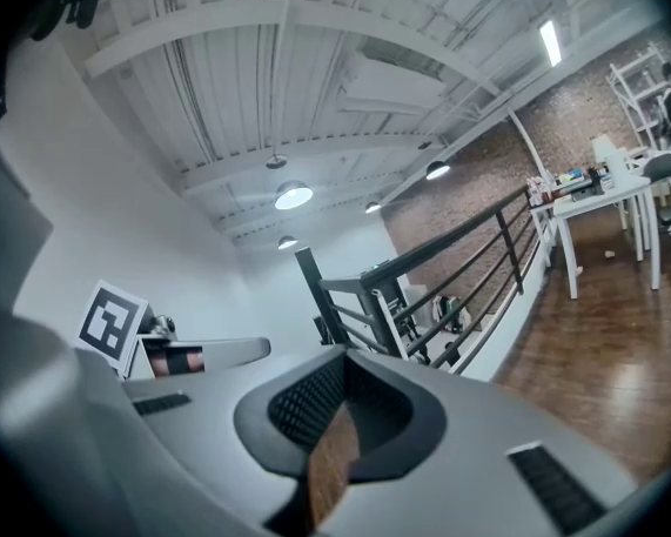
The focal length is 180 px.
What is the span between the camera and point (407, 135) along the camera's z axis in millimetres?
3093

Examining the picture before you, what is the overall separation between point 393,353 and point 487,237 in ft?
16.047

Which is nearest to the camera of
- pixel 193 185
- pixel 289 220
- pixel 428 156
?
pixel 193 185

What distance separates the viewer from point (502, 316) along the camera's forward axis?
102.3 cm

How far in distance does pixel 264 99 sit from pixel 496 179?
187.25 inches

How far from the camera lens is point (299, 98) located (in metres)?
1.586

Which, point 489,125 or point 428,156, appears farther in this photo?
point 428,156

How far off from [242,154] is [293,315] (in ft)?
15.438

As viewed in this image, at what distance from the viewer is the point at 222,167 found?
6.748ft

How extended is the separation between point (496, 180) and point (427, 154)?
7.107ft

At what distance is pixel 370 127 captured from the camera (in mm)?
2595

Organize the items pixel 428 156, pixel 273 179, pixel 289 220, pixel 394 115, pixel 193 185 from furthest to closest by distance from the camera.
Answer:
pixel 289 220
pixel 428 156
pixel 273 179
pixel 394 115
pixel 193 185

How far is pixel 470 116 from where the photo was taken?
2.316 metres

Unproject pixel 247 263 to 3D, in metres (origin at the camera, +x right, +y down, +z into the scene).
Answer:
(-2.774, -0.119, 5.316)

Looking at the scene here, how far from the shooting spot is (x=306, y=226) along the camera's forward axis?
5952 millimetres

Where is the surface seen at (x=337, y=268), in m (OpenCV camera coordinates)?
(0.080, 0.002, 6.195)

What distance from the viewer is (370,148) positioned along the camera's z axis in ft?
9.126

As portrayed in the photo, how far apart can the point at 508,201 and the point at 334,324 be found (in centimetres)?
209.5

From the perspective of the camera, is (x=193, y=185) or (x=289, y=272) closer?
(x=193, y=185)

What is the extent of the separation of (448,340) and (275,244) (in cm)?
670.0

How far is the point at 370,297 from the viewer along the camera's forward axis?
69.5 centimetres

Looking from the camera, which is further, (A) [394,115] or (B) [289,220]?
(B) [289,220]

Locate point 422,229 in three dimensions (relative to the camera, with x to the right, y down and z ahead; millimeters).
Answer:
(2969, -1300, 5555)
